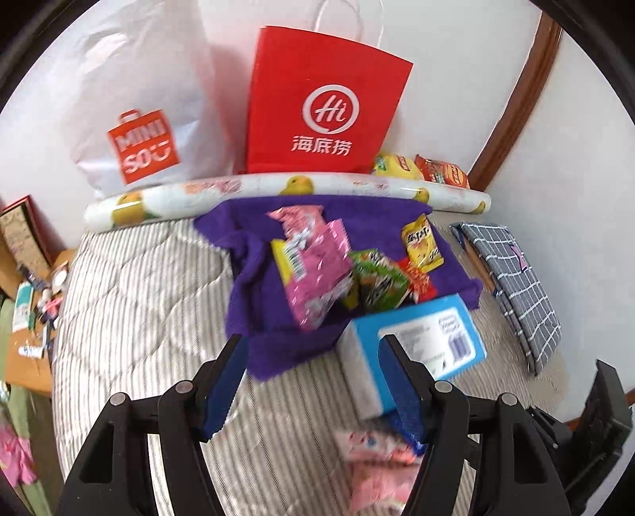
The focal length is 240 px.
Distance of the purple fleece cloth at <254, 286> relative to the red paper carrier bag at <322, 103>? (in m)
0.27 m
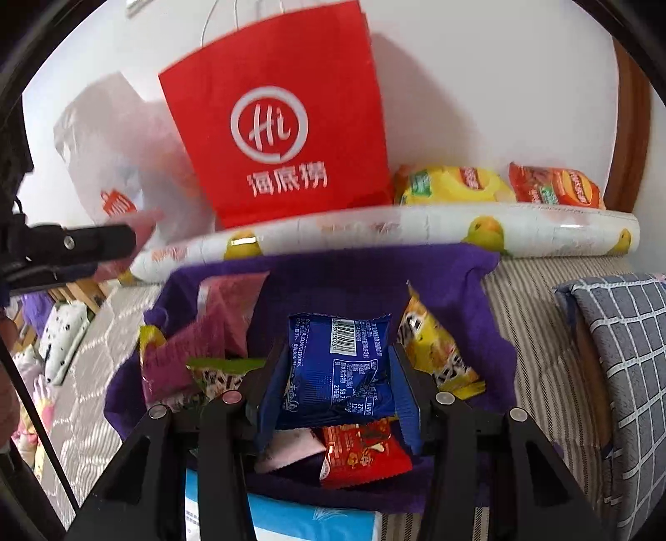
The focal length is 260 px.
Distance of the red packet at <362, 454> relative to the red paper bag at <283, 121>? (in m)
0.28 m
